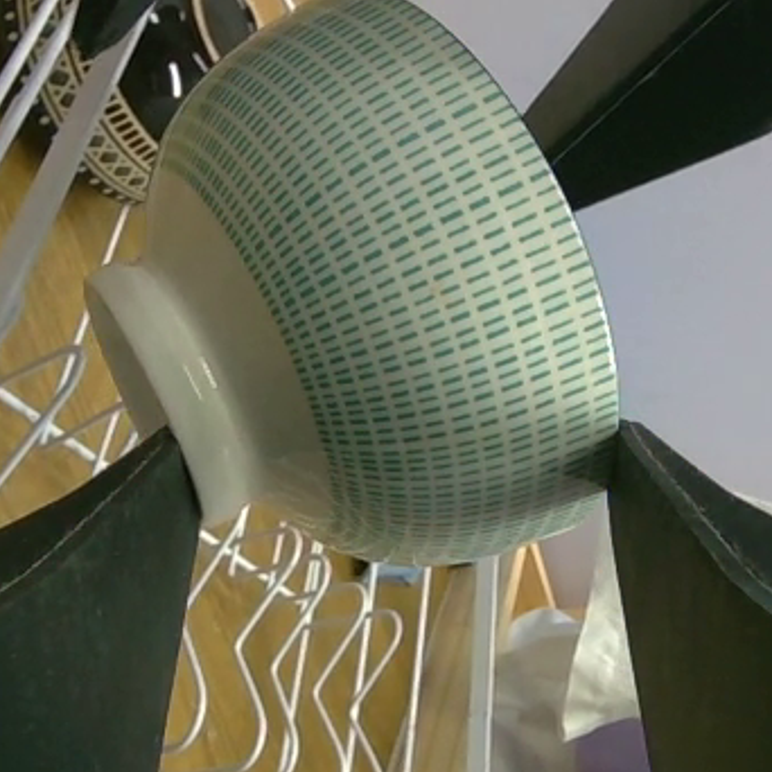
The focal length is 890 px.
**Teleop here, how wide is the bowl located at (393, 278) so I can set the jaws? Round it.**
7 centimeters.

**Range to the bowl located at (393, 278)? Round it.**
13 centimeters.

